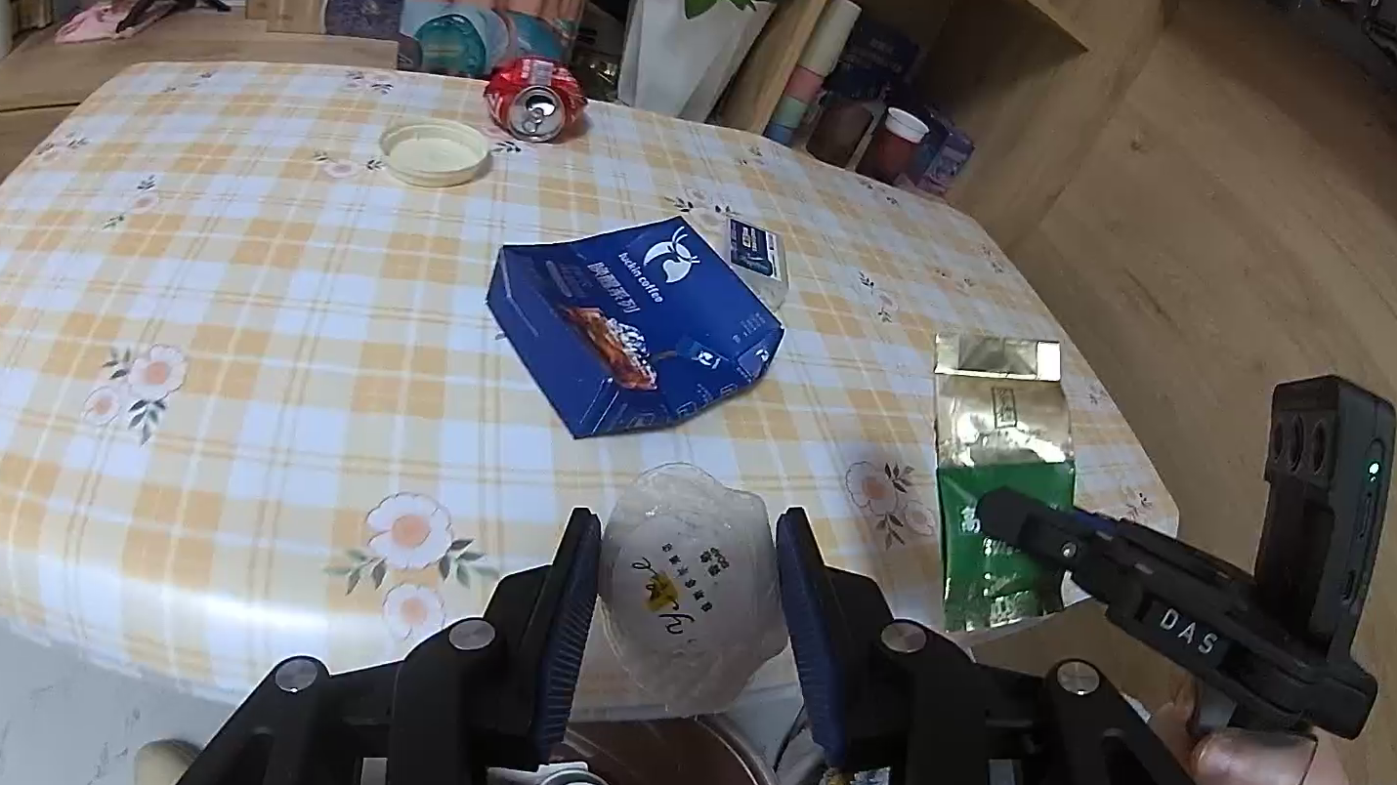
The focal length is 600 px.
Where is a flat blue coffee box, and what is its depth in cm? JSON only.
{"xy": [636, 330], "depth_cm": 36.0}
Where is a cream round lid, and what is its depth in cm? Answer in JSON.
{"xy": [436, 151], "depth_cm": 44.3}
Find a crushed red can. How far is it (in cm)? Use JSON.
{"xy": [535, 101], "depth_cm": 48.3}
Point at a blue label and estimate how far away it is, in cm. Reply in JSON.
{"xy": [755, 247], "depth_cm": 45.5}
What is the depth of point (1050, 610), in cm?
18.8
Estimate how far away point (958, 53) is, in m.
0.88
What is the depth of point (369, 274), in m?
0.33
